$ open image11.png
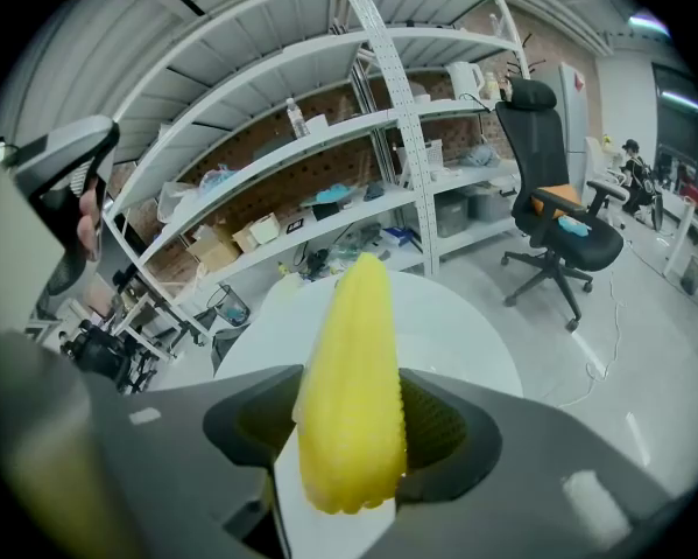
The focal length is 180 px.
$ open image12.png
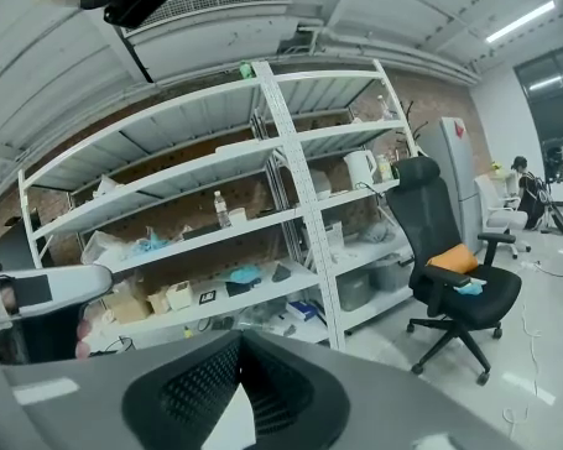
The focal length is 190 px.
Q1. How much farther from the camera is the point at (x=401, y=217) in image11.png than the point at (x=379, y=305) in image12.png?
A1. 22.9 cm.

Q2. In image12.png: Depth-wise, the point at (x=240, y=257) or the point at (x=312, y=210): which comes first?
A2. The point at (x=312, y=210).

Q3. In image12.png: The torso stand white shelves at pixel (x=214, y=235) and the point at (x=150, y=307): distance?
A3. 73.3 cm.

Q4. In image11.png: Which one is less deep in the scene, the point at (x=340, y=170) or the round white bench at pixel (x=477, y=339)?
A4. The round white bench at pixel (x=477, y=339).

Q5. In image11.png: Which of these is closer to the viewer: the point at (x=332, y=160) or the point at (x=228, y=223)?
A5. The point at (x=228, y=223).

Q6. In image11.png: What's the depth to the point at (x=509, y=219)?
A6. 101.4 cm.

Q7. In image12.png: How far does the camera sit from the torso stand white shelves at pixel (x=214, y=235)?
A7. 95.2 cm.

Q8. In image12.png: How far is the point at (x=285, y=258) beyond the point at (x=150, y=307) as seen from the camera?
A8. 61.6 cm.

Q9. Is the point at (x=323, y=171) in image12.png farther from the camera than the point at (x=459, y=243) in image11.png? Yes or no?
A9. Yes.

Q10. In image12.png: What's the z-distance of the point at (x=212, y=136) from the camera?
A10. 147.3 cm.

